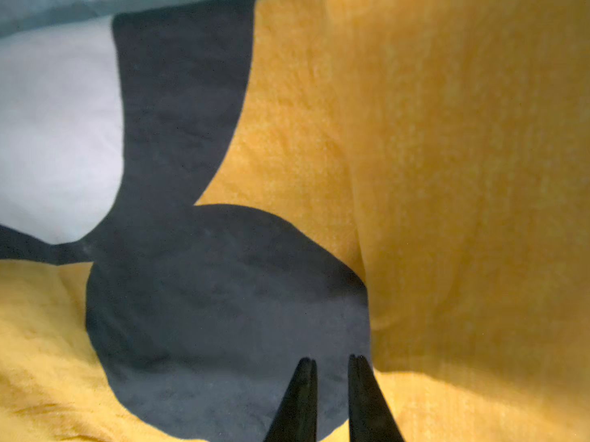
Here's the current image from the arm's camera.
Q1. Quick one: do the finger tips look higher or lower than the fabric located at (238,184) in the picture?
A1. lower

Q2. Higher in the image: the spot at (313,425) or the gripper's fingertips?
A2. the gripper's fingertips

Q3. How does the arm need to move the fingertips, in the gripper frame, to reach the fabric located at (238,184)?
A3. left: 1.4 in / up: 2.0 in / forward: 1.5 in

